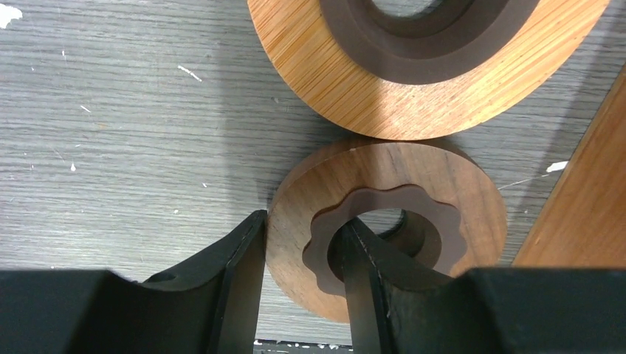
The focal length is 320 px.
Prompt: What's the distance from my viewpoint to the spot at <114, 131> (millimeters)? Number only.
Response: 137

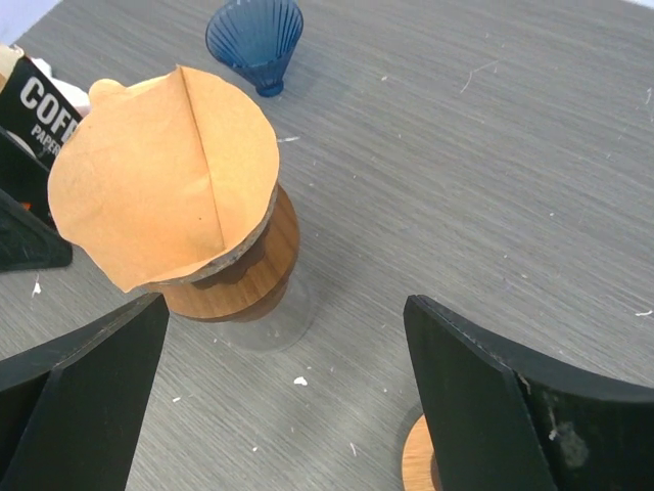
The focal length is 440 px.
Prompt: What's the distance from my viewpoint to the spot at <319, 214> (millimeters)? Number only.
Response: 419

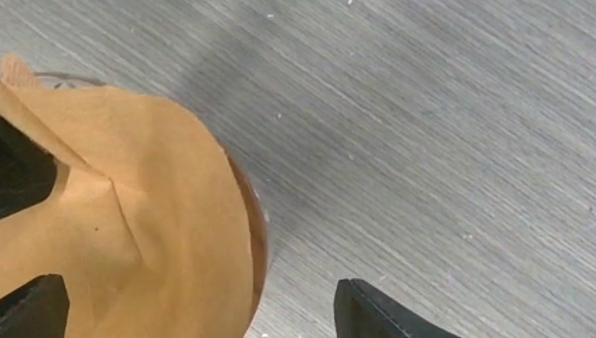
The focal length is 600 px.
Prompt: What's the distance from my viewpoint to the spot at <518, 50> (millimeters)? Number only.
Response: 330

